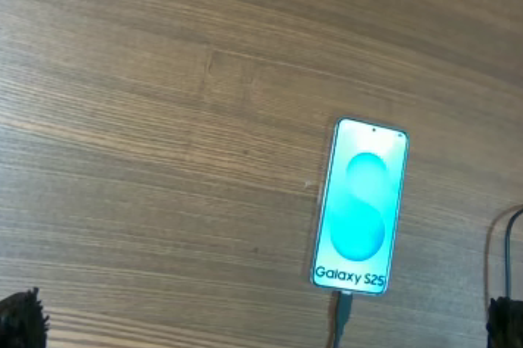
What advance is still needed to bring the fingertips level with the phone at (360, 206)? Approximately 0.281 m
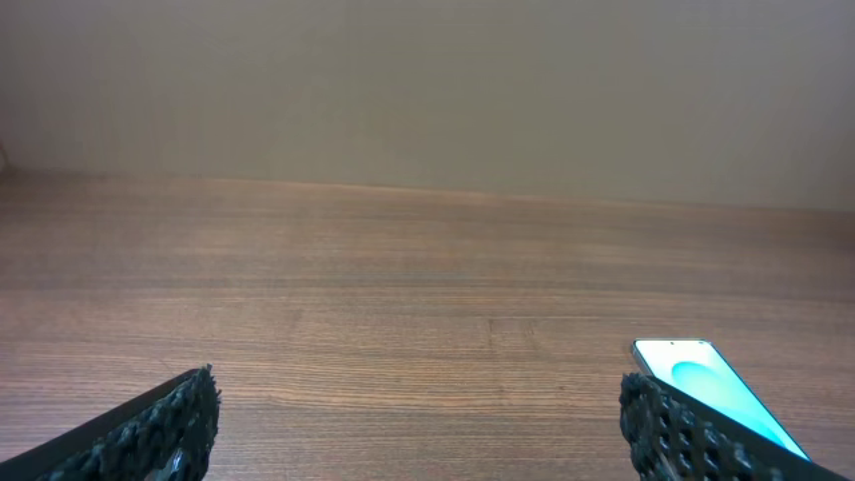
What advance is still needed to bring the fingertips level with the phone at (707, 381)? Approximately 0.179 m
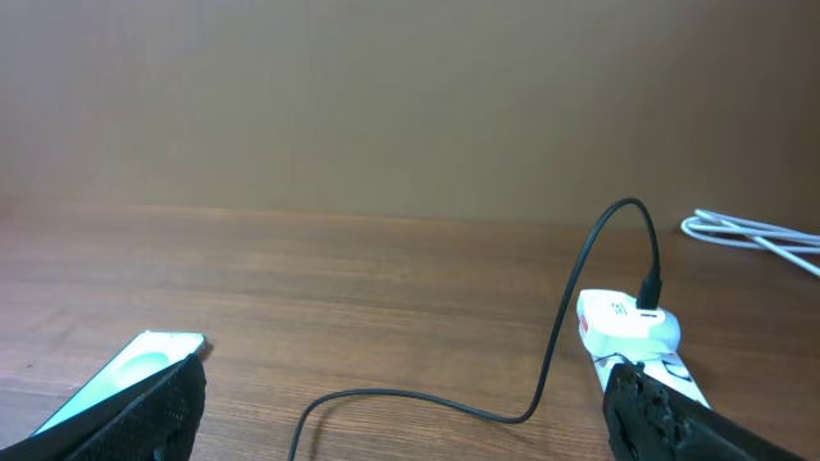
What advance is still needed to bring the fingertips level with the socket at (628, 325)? Approximately 0.192 m
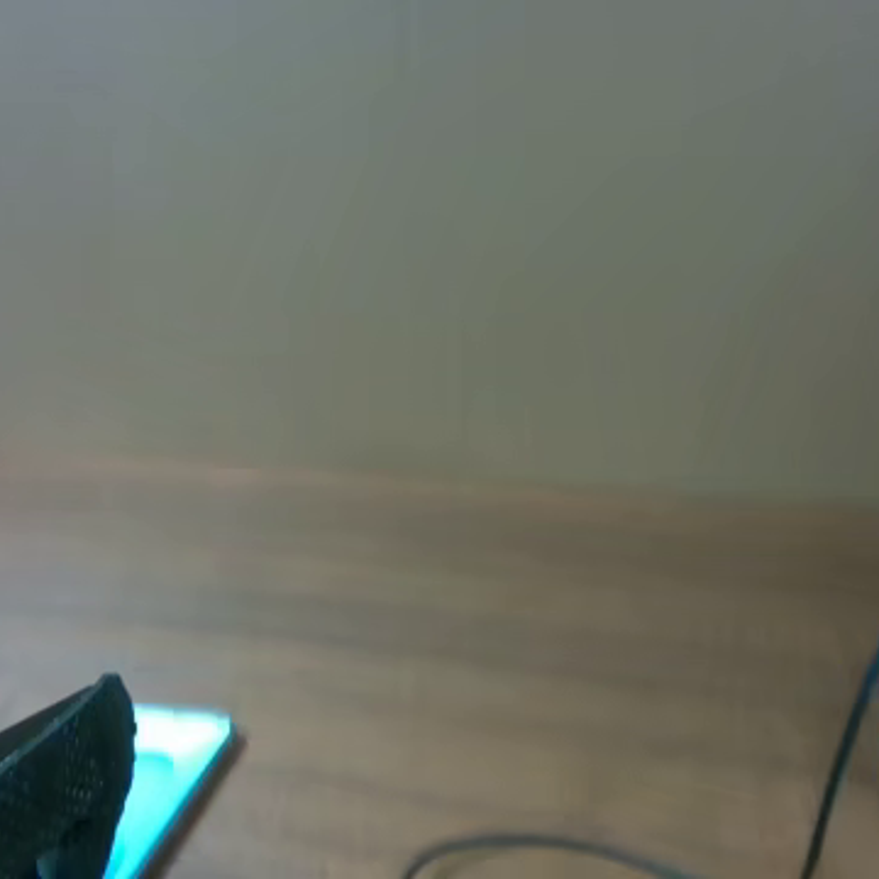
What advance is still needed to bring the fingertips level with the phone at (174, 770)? Approximately 0.218 m
